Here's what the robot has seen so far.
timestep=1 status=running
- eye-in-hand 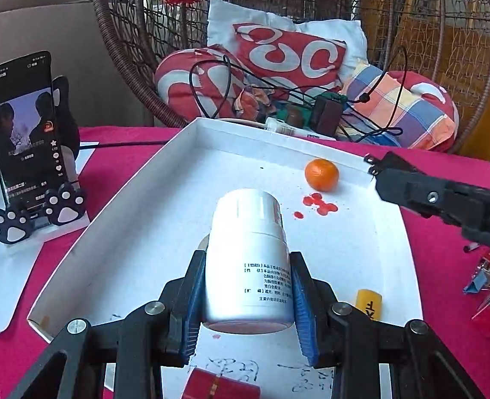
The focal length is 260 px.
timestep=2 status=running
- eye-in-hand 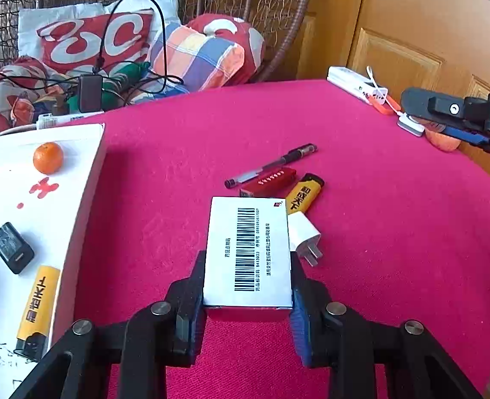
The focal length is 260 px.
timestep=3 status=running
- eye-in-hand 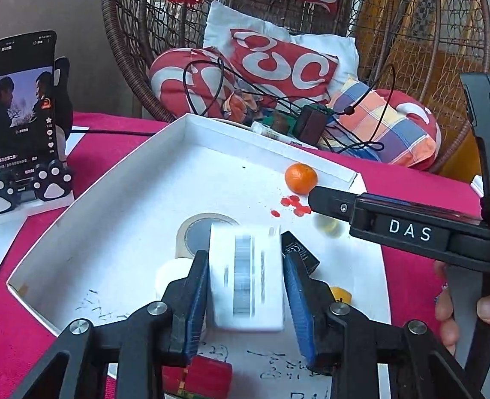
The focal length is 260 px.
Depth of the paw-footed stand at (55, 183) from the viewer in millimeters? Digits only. 196
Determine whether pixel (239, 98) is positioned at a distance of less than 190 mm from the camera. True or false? False.
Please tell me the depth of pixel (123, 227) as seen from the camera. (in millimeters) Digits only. 217
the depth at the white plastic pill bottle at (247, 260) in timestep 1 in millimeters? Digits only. 93
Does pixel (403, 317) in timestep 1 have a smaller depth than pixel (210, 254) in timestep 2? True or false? False.
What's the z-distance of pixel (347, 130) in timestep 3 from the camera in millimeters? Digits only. 642
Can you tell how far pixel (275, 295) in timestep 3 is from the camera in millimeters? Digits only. 98
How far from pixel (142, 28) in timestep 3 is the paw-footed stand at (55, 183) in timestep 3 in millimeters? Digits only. 462
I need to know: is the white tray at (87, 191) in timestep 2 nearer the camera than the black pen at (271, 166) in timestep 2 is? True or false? True.
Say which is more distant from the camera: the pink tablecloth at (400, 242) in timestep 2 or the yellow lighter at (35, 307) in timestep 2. pink tablecloth
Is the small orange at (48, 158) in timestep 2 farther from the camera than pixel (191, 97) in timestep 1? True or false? False.
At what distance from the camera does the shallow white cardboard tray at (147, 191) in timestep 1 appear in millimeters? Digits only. 245
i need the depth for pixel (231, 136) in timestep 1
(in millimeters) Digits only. 336
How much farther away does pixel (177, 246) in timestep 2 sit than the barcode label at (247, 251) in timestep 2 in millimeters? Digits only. 110
